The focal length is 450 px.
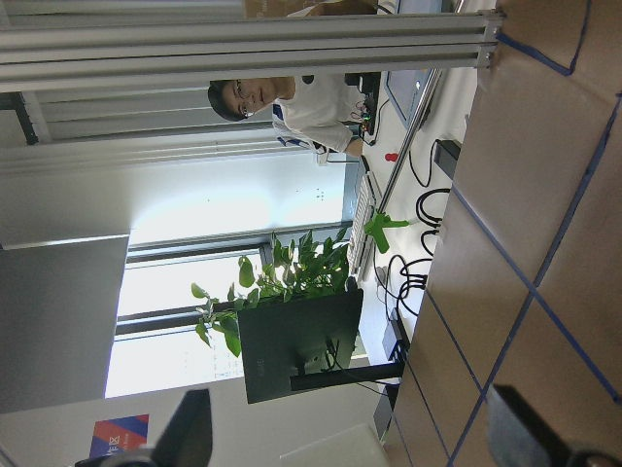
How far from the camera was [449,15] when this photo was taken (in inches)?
21.32

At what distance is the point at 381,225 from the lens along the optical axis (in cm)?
110.4

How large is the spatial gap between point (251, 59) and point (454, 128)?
47.6 cm

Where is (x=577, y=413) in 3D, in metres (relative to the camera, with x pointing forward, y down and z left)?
(0.512, 0.204, -0.301)

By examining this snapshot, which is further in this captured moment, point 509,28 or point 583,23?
point 509,28

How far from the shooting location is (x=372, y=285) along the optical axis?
4.891 ft

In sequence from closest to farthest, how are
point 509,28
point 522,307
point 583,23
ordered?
point 583,23 → point 509,28 → point 522,307

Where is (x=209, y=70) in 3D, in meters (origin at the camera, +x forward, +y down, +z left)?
(0.520, -0.187, 0.119)

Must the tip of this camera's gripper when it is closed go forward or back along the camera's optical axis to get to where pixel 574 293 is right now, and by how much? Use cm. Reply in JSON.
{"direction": "forward", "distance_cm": 33.7}

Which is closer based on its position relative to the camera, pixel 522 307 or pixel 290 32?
pixel 290 32

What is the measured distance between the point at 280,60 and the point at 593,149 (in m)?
0.348

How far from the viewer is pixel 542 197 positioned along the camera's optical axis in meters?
0.531

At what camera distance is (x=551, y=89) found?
1.624ft

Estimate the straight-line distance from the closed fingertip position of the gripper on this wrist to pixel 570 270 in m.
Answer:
0.435

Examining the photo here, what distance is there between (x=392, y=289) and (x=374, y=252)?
0.458ft

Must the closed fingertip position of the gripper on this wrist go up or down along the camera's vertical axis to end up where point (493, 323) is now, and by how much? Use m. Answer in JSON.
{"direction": "down", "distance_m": 0.075}

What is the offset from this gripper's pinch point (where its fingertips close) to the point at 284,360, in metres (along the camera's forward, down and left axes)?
(1.065, 0.286, 0.090)

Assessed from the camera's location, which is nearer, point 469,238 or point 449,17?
point 449,17

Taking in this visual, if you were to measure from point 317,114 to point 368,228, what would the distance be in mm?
696

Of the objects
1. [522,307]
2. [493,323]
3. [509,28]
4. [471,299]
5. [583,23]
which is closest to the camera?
[583,23]

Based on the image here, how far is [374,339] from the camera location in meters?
1.533

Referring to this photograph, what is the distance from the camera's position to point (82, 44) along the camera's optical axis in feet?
1.568

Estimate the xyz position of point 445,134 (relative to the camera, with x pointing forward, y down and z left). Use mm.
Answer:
(888, -194, -260)

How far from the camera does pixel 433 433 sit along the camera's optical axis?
3.083 feet

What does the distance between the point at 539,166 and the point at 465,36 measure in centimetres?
18.4

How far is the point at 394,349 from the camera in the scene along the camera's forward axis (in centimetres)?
127.7
